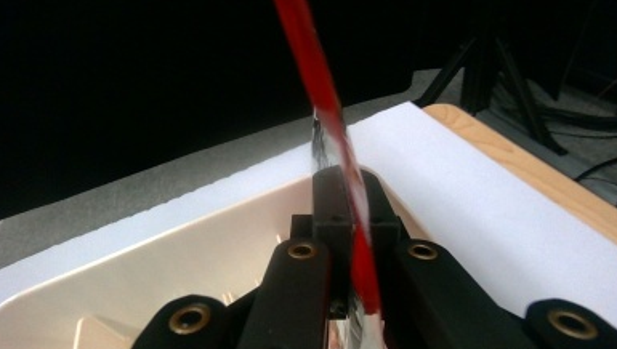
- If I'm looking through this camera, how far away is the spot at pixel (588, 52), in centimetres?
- about 103.5 cm
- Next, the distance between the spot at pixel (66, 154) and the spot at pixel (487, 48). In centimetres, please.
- about 141.9 cm
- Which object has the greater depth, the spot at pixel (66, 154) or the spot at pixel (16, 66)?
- the spot at pixel (66, 154)
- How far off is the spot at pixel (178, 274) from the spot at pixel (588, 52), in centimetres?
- about 129.6 cm
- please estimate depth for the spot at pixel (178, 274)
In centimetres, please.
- about 22.3 cm
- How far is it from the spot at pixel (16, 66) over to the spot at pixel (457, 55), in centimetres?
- about 131.6 cm
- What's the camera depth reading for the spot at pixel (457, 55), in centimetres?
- about 123.5 cm
